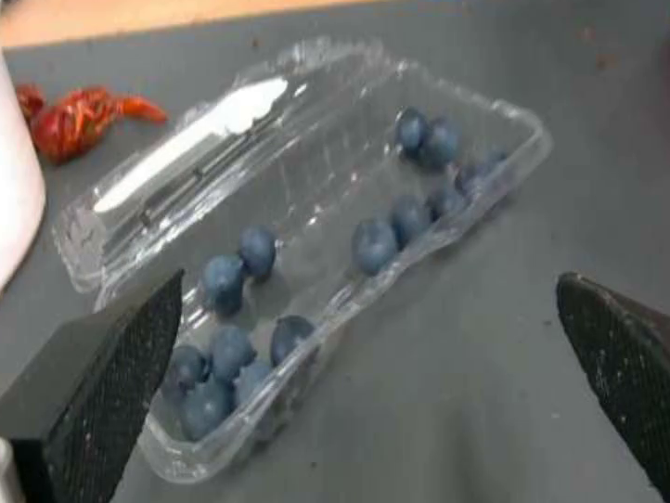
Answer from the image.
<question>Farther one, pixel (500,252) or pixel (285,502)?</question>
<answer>pixel (500,252)</answer>
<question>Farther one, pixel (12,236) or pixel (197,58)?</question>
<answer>pixel (197,58)</answer>
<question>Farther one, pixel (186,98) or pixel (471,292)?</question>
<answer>pixel (186,98)</answer>
